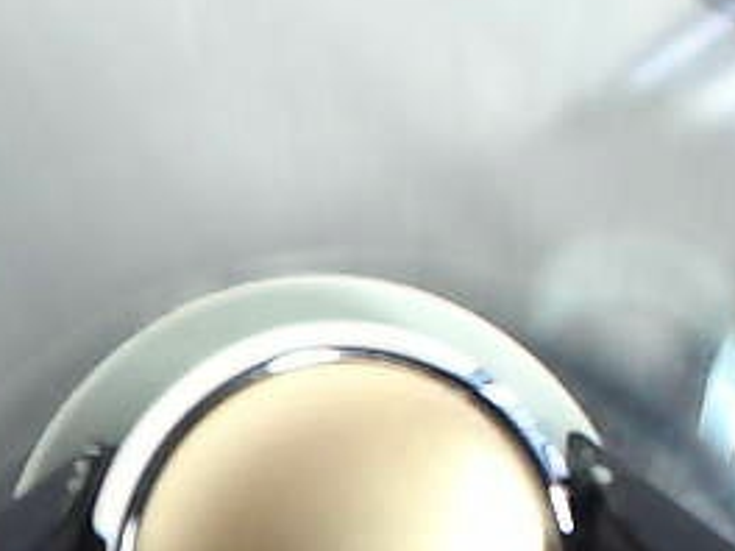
How much depth separates the spot at (452, 549) from the spot at (62, 441)? -> 0.9 in
Estimate how far from the lens the spot at (70, 446) is. -> 5.1 in
At what distance from the camera does the spot at (299, 329) appear? -> 4.5 in
In this picture, how far from the camera is the spot at (201, 527)? -> 4.2 in
Find the distance between the spot at (201, 527) and the spot at (299, 329). -> 0.8 in
I want to know how far the spot at (107, 488) is from the camera. -> 4.5 in
distance from the spot at (296, 463) to the spot at (70, 446)? -> 1.3 in
